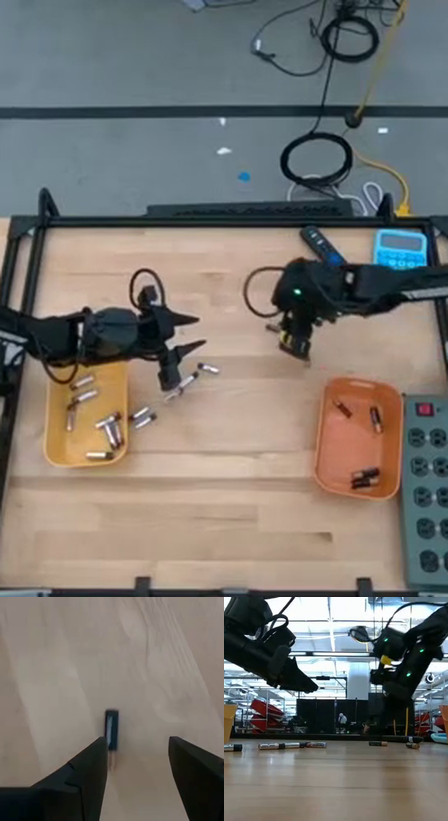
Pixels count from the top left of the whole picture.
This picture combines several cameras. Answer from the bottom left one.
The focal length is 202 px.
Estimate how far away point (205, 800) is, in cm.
6.9
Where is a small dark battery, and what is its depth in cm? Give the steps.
Position in the image: (113, 729)
Edge pixels: (111, 709), (111, 751)
Apparent size = 751 - 709 = 42 px
True size ≈ 3.1 cm
Depth = focal length · true size / apparent size = 202 · 3.1 / 42 = 14.9 cm
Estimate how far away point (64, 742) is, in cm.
15.1
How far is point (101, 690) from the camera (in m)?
0.160
